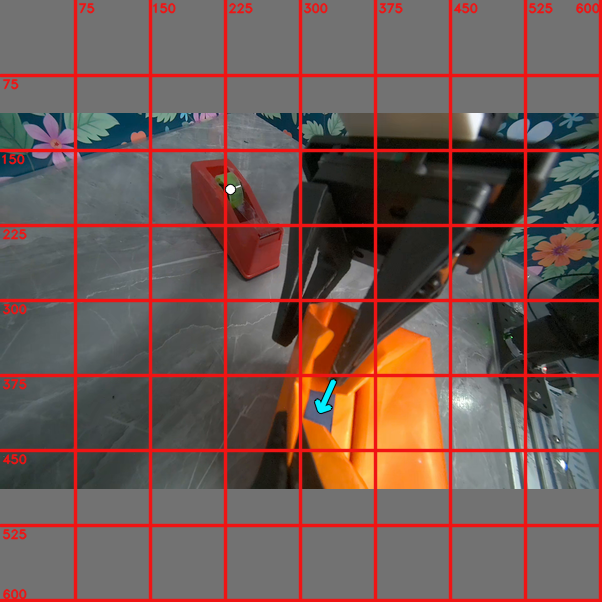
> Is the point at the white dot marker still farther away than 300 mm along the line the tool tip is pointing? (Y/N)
N
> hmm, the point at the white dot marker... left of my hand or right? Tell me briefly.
Left for the point at the white dot marker.
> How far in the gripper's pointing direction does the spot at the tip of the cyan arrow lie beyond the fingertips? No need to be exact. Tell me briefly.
Something like 9 mm.
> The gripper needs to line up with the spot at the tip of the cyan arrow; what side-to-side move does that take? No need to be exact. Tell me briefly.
It comes to 17 mm to the right.
